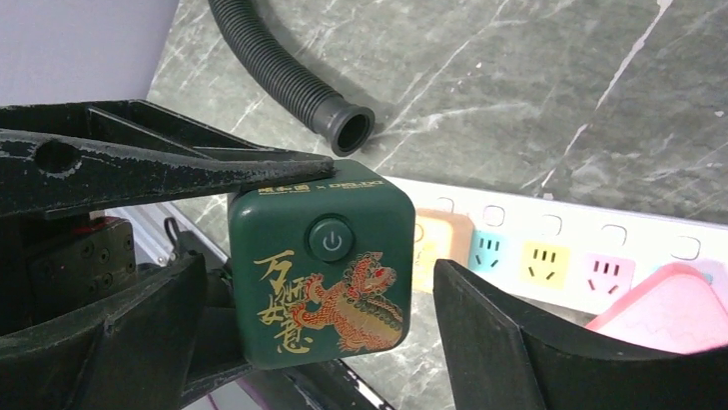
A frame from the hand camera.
[request] Rotate the picture so its right edge becomes the top. Is the white power strip now below or above the dark green plug?
[reply] above
[request] If the goal is to get the white power strip nearer the photo's vertical midline, should I tap its left or right side?
[reply] right
[request] Suppose a radar at the camera lens pinged once. Would the echo off the dark green plug arrive before the echo off the white power strip?
[reply] yes
